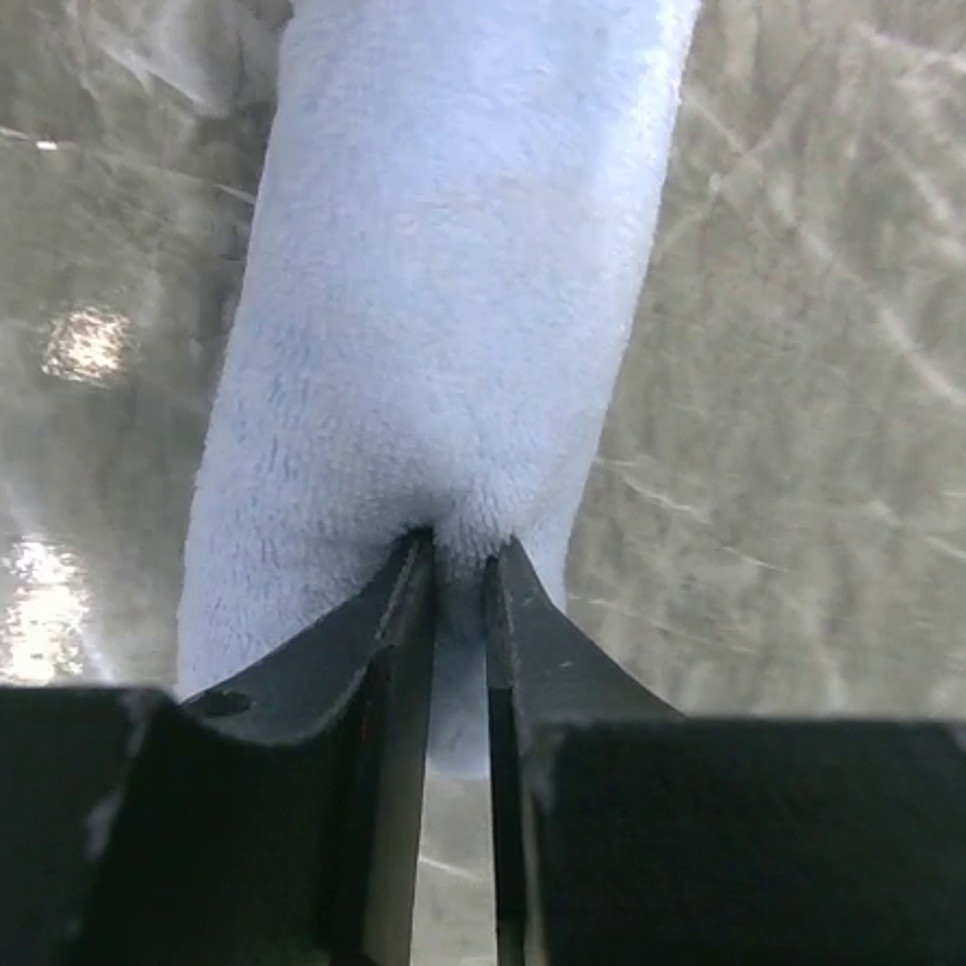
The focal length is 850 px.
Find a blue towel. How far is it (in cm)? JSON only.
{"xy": [478, 98], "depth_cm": 12.0}
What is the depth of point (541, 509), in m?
0.140
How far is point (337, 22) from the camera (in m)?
0.124
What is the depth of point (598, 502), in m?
0.198
